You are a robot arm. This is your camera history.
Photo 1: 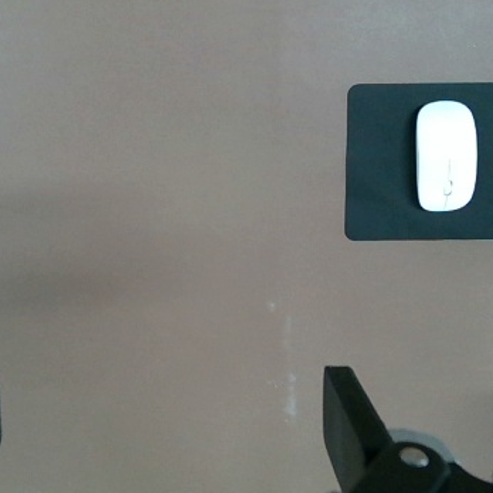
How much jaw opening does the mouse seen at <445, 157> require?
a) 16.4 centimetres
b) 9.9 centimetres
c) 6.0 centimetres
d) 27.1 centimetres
c)
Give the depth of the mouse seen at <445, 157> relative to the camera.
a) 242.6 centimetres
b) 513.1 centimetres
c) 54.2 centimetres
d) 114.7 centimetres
c)
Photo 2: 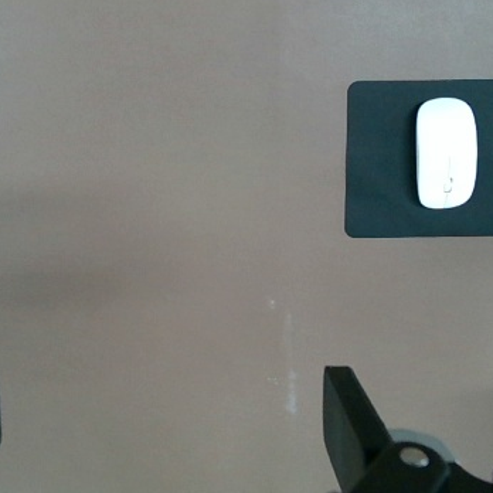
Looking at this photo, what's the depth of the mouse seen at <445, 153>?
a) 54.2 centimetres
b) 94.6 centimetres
a)
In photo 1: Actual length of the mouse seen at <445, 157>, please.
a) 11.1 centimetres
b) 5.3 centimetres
a)
